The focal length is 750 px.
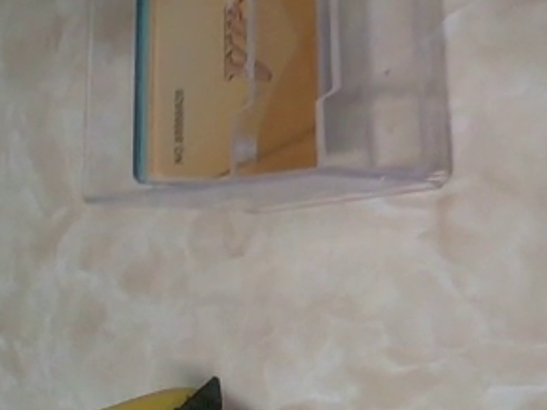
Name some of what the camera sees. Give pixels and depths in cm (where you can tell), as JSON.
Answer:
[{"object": "credit cards", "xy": [211, 59], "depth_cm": 24.1}, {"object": "clear case", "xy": [268, 50]}]

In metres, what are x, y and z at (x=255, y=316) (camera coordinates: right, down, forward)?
(-0.006, 0.044, 0.310)

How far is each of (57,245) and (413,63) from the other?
0.234 metres

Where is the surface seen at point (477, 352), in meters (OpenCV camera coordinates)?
(0.066, 0.047, 0.238)

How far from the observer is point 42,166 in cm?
43.4

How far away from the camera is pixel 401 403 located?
0.258 m

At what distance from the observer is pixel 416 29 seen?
0.262 metres

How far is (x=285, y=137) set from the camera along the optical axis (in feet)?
0.795

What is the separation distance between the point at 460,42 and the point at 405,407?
126 mm

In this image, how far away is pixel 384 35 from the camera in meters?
0.272

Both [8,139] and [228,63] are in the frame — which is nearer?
[228,63]

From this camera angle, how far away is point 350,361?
0.274 m

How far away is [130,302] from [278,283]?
0.316 ft

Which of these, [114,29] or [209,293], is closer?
[209,293]

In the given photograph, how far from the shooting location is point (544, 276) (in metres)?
0.223

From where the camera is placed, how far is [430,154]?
25.5 cm

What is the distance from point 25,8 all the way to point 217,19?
0.854ft

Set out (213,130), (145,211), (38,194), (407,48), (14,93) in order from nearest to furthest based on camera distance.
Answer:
(213,130) < (407,48) < (145,211) < (38,194) < (14,93)
